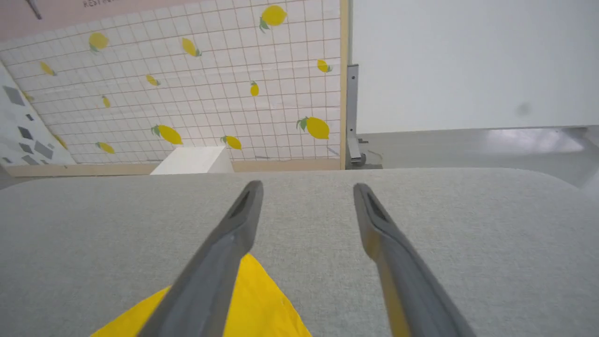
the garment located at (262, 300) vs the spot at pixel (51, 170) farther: The spot at pixel (51, 170).
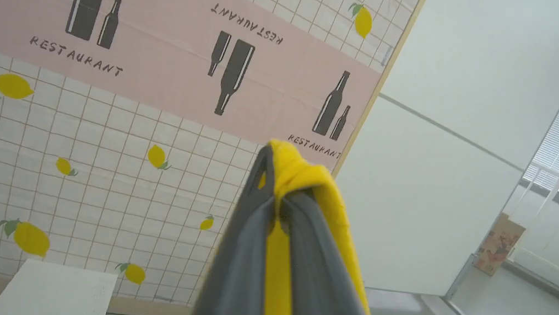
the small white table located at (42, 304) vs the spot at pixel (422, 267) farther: The spot at pixel (422, 267).
